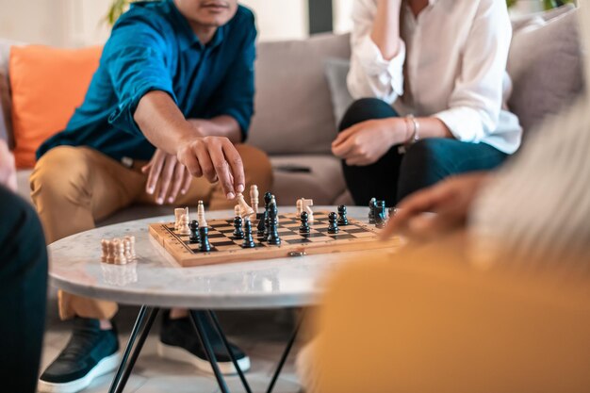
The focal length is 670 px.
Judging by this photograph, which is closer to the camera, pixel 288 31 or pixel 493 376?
pixel 493 376

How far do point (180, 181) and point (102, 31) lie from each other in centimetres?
376

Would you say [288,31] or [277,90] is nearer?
[277,90]

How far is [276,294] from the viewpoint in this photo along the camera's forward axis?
96 centimetres

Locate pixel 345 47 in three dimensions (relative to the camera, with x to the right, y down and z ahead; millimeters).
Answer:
(221, -652, 2936)

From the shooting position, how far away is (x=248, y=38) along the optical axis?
2381 millimetres

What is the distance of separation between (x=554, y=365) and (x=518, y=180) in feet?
0.48

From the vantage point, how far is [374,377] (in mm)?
513

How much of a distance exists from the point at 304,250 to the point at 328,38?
6.34ft

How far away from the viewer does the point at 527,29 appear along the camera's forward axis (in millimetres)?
2387

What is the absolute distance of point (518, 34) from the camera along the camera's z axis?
240 cm

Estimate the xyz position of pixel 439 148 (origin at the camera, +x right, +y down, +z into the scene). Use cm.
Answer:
(40, -13, 185)

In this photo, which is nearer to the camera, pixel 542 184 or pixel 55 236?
pixel 542 184

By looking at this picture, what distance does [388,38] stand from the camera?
2129 mm

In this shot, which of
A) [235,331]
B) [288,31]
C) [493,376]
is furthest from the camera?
[288,31]

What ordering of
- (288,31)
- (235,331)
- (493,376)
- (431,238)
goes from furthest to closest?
(288,31) > (235,331) > (431,238) > (493,376)

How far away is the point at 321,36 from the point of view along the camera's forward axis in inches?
119

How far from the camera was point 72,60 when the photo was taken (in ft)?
8.85

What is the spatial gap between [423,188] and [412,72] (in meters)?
0.55

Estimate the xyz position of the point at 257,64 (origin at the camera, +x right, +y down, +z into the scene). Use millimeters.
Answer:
(-166, -587, 2980)

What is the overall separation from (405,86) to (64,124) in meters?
1.34

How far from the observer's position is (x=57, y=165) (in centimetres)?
192

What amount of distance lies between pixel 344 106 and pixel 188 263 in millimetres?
1667
